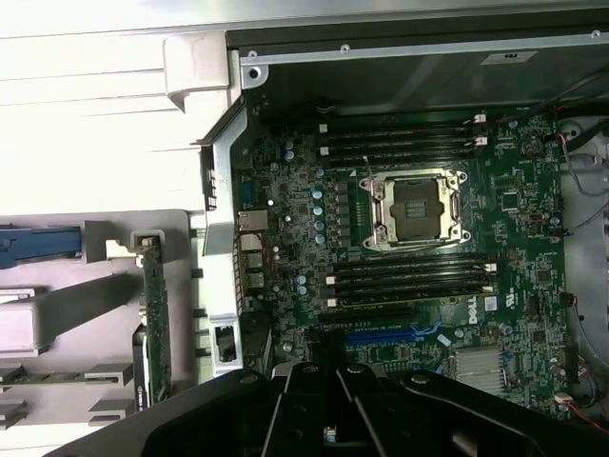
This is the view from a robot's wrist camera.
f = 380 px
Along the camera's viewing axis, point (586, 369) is 14.1 inches out.
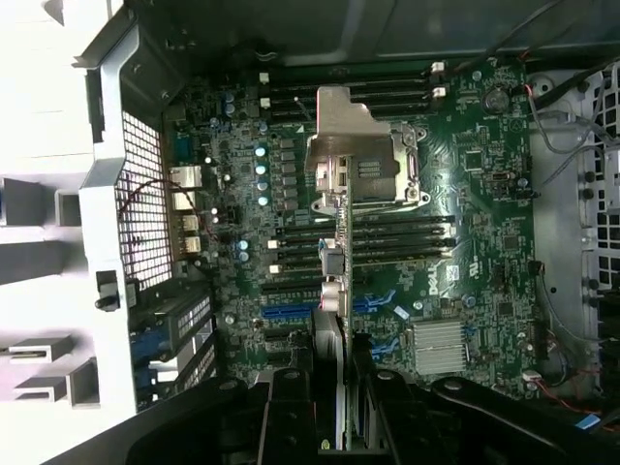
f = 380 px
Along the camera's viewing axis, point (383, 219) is 12.8 inches out.
